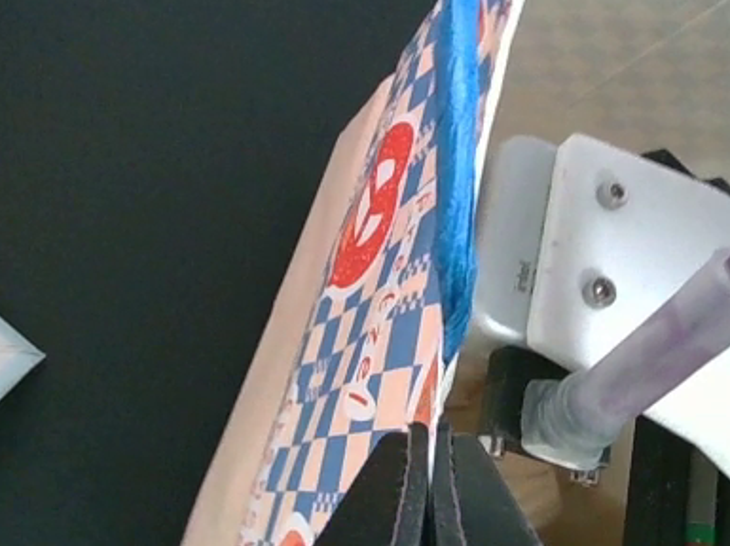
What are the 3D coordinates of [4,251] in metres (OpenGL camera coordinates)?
(-0.171, 0.011, -0.366)

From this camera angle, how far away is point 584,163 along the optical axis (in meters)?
0.13

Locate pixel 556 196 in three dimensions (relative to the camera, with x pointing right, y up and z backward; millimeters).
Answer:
(34, 14, -130)

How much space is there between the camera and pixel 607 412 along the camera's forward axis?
118 millimetres

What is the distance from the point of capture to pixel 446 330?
10.5 cm

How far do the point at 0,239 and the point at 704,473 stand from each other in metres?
0.33

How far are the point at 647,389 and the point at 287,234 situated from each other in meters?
0.30

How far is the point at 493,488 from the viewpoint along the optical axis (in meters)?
0.07

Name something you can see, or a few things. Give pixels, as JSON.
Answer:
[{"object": "blue handle cord", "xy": [471, 38]}]

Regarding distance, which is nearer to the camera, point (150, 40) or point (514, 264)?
point (514, 264)

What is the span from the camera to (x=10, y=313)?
0.36m

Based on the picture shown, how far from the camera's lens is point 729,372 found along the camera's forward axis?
0.14m

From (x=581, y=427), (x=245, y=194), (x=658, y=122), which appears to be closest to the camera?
(x=581, y=427)

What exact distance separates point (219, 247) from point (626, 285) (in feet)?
0.94

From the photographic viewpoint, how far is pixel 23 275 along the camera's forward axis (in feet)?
1.20

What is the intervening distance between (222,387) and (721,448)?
10.58 inches

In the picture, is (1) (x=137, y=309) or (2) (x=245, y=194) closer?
(1) (x=137, y=309)

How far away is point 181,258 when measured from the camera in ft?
1.26
